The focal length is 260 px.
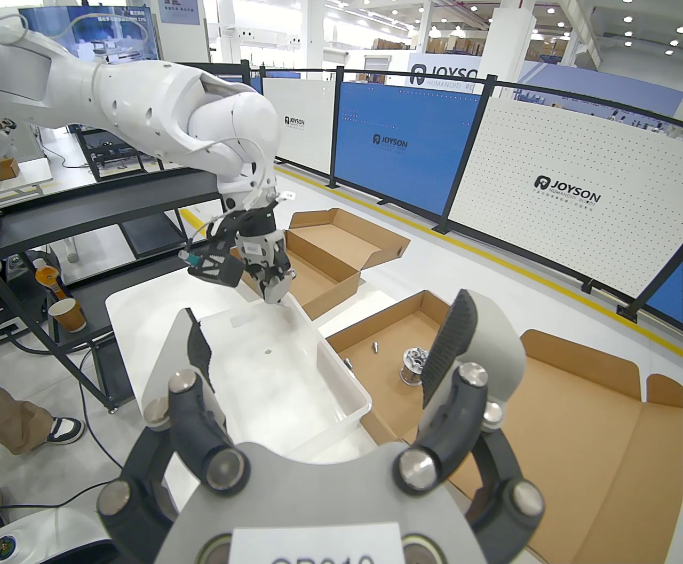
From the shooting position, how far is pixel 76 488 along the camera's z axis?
0.72 meters

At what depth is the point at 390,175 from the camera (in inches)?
90.12

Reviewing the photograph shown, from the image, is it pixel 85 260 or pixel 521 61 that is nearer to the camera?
pixel 85 260

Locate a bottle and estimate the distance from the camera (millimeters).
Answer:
(50, 279), 729 millimeters

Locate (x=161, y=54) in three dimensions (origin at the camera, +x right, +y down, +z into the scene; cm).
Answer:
(-174.0, -231.3, 239.9)

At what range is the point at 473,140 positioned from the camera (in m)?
1.74

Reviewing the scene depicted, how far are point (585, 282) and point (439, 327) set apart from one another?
1733 millimetres

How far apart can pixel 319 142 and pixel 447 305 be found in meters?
2.64

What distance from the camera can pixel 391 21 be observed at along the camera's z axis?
375.9cm

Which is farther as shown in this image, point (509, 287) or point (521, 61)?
point (521, 61)

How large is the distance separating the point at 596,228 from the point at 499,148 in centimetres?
76.3

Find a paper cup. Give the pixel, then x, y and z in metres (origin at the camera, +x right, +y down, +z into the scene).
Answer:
[69,314], at (-0.779, 0.095, 0.725)

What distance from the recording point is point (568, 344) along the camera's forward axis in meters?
0.42

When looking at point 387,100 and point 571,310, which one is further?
point 387,100

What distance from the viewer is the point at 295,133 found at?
287.7 cm

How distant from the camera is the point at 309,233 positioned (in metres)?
0.84

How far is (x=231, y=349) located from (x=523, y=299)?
166.5cm

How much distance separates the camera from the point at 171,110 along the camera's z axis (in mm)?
269

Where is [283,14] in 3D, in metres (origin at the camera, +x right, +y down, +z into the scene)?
(-0.722, -3.875, 3.429)
